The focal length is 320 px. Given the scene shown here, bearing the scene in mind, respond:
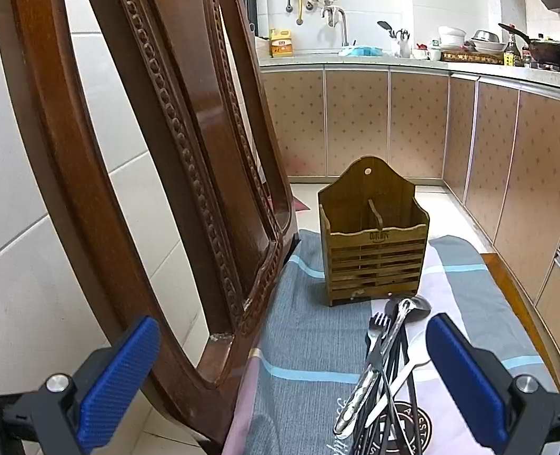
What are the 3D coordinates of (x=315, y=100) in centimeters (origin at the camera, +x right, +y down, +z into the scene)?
(20.7, -76.5, 183.5)

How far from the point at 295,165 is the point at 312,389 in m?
1.833

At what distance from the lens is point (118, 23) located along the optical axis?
0.196 metres

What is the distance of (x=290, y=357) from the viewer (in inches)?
15.29

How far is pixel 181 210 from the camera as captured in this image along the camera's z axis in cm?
27.8

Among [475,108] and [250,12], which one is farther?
[250,12]

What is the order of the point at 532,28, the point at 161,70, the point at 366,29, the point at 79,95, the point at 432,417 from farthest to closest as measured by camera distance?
the point at 366,29 → the point at 532,28 → the point at 432,417 → the point at 161,70 → the point at 79,95

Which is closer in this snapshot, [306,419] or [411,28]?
[306,419]

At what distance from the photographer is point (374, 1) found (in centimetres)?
183.3

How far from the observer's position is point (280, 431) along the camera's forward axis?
0.956 feet

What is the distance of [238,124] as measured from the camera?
1.265ft

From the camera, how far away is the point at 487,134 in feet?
3.984

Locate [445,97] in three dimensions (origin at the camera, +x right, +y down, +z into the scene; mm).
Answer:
(997, -790, 1660)

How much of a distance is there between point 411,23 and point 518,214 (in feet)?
4.755

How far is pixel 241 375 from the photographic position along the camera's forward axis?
29.3cm

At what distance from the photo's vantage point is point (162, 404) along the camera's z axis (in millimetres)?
193

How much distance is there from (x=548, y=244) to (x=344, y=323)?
2.802ft

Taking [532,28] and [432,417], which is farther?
[532,28]

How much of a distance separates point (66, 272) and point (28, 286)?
101 millimetres

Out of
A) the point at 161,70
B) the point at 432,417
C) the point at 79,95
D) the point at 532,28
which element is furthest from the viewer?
the point at 532,28

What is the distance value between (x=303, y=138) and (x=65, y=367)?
1800 mm

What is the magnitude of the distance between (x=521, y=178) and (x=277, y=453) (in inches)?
47.39

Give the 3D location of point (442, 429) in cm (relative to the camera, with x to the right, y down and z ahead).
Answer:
(17.0, 21.5, 26.0)
